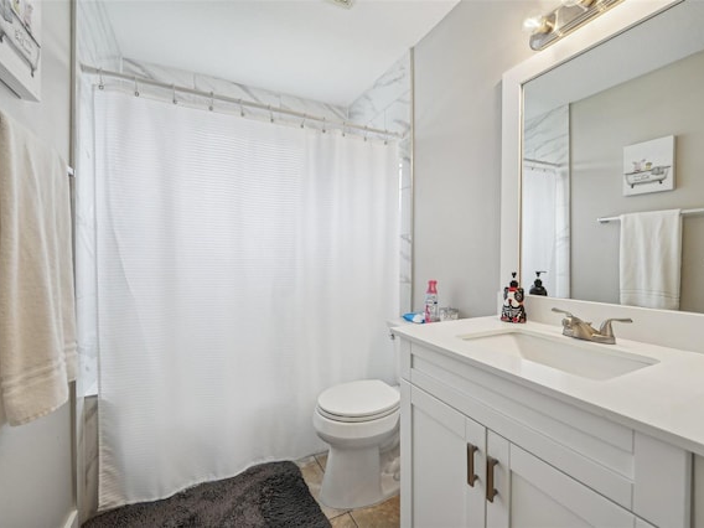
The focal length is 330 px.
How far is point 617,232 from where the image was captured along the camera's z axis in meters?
1.01

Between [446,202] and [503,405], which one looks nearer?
[503,405]

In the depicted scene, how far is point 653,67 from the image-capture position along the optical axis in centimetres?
92

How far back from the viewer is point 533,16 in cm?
119

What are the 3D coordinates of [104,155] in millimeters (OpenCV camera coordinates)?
(-1054, -462, 1413)

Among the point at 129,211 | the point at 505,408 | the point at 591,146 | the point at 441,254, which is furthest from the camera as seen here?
the point at 441,254

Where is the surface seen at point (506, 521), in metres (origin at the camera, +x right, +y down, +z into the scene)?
(0.35, 0.58, 0.75)

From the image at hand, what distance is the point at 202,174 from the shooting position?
1.60 meters

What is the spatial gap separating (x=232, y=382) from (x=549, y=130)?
1781mm

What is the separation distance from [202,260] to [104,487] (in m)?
1.08

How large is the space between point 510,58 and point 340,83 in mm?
1270

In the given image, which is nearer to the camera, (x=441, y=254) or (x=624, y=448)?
(x=624, y=448)

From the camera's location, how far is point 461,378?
88 cm

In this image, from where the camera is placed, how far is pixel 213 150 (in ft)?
5.29

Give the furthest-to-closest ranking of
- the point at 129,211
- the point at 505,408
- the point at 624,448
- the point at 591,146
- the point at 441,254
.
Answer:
the point at 441,254 > the point at 129,211 > the point at 591,146 > the point at 505,408 > the point at 624,448

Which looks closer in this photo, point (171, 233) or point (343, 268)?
point (171, 233)

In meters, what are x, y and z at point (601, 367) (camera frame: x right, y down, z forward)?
(0.68, 0.28, 0.90)

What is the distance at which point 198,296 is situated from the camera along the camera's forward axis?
1597 millimetres

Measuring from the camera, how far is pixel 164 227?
1.52 meters

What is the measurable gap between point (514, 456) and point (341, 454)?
39.8 inches

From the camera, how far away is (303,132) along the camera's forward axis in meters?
1.81

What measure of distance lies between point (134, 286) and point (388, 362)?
1.42 meters

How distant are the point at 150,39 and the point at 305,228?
136cm
